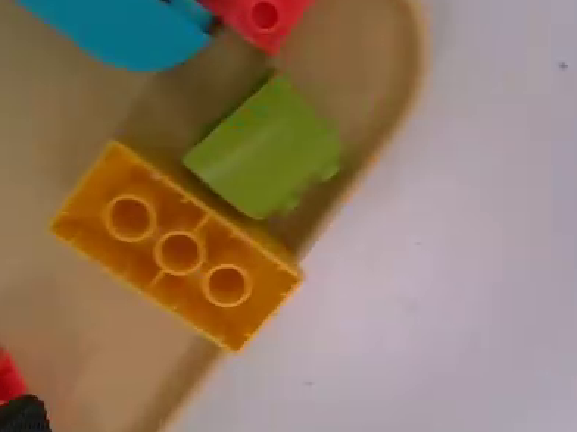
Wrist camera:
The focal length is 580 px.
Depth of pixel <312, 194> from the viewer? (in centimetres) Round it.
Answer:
About 18 cm
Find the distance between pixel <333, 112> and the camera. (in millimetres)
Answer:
About 170 mm
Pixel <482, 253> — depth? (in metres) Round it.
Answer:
About 0.19 m
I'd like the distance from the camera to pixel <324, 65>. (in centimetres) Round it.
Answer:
About 17 cm
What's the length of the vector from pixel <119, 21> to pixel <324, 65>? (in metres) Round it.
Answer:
About 0.06 m
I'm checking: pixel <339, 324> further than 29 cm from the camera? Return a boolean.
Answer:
False
